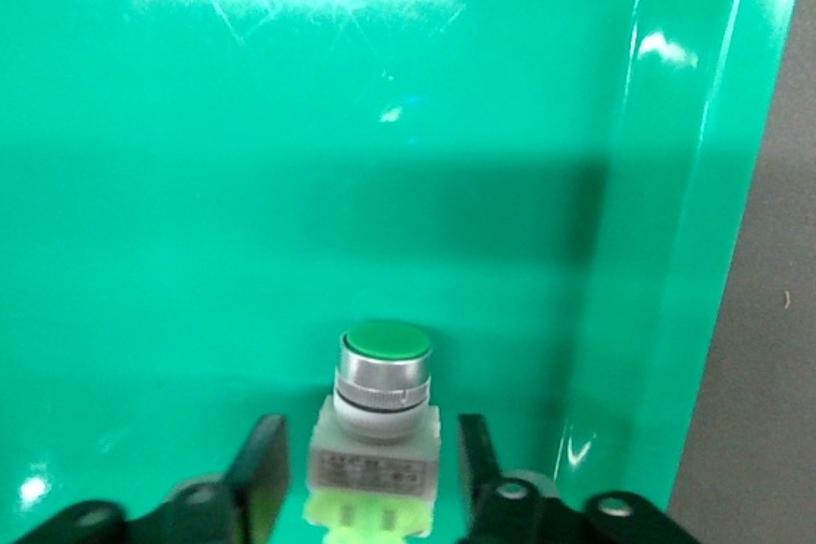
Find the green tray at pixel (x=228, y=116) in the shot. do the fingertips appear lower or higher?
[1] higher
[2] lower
[2] lower
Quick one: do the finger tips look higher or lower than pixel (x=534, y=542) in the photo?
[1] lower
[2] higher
[2] higher
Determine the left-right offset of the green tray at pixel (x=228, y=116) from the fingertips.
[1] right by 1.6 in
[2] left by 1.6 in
[2] left by 1.6 in
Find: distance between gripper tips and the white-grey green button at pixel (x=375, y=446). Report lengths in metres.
0.015 m
